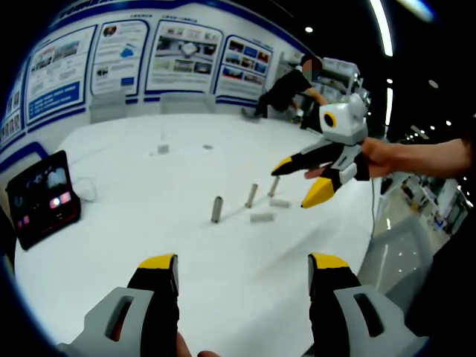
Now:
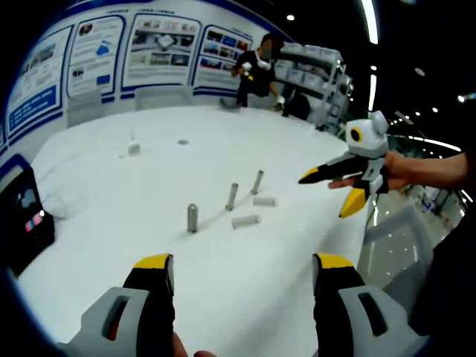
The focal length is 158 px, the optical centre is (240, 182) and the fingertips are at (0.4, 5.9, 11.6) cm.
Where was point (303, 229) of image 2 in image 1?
[312, 229]
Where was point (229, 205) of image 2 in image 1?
[248, 203]
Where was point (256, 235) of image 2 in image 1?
[271, 231]
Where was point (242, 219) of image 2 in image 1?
[259, 215]
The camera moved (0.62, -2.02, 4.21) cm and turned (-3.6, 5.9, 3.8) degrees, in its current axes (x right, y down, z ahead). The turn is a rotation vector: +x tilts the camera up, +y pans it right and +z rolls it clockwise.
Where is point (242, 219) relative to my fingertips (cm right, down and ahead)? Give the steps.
Match in image 1: (259, 215)
Lens distortion: small
Without the rotation = (259, 215) rotated by (3.6, -5.9, -3.8) degrees = (244, 204)
Parallax in y = 204 - 219 = -15 px
Pixels from centre = 204 - 182 = 22 px
Depth = (focal length * move down - pixels from centre * move ahead) / parallax = (158 * (-2.02) - 22 * 4.21) / (-15) = (-319.16 - 92.62) / (-15) = -411.78 / (-15) = 27.5 cm
Right of the camera ~ 0.3 cm
Down from the camera ~ 6.6 cm
From the fingertips = (right, down, depth) - fingertips = (0.3, 6.6, 27.5) - (0.4, 5.9, 11.6) = (-0.1, 0.7, 15.9) cm
Between the fingers? no
